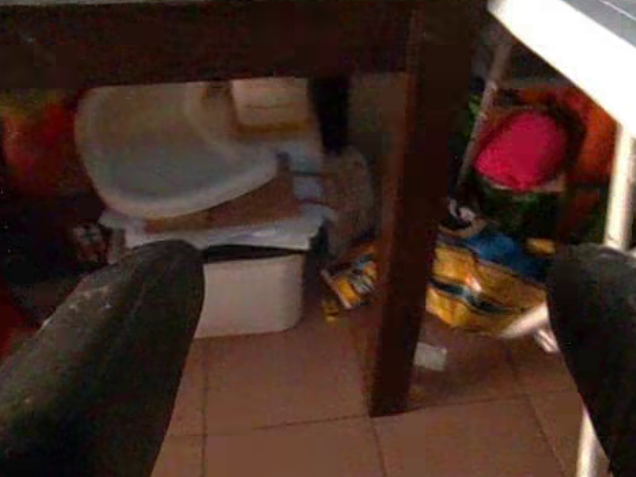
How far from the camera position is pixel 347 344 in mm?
975

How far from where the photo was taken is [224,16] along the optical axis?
402 millimetres

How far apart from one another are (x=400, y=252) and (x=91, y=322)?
0.549 meters

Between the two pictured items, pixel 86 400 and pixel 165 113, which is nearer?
pixel 86 400

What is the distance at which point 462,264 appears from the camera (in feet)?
2.747

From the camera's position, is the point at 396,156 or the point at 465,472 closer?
the point at 396,156

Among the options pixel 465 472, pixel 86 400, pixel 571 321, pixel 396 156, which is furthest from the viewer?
pixel 465 472

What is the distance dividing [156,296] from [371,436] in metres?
0.837

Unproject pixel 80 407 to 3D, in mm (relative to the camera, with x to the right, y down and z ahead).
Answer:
(-26, 19, 62)

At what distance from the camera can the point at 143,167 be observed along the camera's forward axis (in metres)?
0.867

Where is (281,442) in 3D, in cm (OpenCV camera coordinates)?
(-5.5, 31.2, 84.8)

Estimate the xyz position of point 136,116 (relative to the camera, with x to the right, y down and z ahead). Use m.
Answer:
(-0.299, -0.202, 0.926)

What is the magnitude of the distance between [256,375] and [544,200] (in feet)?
1.868

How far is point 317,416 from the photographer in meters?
0.879

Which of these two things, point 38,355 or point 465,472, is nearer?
point 38,355

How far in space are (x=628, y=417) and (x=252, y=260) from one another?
2.653ft

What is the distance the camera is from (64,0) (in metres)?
0.379

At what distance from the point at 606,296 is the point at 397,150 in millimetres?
440

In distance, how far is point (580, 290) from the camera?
89 mm

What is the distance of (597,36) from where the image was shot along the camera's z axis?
0.294 metres

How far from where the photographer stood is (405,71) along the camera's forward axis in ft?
1.496

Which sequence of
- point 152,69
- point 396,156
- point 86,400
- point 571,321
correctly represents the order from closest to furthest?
point 86,400 → point 571,321 → point 152,69 → point 396,156

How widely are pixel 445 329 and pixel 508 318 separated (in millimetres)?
189
